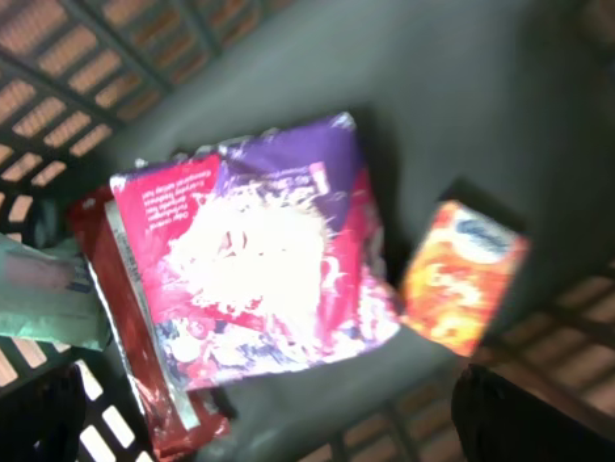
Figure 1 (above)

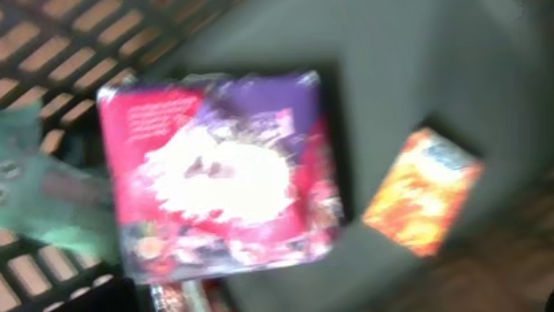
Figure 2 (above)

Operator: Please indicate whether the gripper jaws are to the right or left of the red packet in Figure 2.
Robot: right
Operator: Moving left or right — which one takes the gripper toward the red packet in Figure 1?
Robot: left
